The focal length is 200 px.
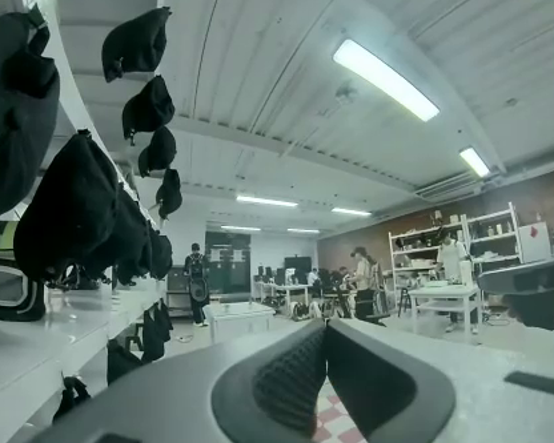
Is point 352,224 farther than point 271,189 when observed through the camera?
Yes

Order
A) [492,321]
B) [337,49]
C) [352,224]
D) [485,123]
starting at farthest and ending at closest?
[352,224] > [492,321] > [485,123] > [337,49]

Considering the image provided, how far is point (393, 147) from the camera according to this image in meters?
2.566

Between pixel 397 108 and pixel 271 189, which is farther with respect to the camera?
pixel 271 189

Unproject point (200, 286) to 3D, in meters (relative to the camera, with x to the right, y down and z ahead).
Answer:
(-1.656, 1.369, 4.180)

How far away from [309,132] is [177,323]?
173.36 inches

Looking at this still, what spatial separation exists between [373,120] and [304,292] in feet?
13.577

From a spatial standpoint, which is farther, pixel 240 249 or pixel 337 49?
pixel 240 249

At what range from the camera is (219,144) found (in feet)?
9.132

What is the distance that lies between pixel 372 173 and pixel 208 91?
2.839 m

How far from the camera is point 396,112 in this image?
189.9cm

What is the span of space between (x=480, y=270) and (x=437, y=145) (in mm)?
2515

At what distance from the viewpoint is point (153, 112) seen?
0.557 m

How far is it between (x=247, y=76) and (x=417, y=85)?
1.696m

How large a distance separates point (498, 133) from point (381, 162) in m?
1.969

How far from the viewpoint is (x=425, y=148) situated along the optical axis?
2450 millimetres

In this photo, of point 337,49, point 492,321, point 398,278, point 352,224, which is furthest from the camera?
point 352,224

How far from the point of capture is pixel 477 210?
9.262 ft

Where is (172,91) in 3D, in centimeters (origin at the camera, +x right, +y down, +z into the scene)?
(-113.7, -132.9, 183.4)

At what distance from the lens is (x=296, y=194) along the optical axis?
4.599 meters

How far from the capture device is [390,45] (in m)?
1.028

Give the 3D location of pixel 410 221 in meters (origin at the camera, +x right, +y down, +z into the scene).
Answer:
(3.296, 0.000, 4.265)

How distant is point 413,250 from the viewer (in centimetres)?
390.9
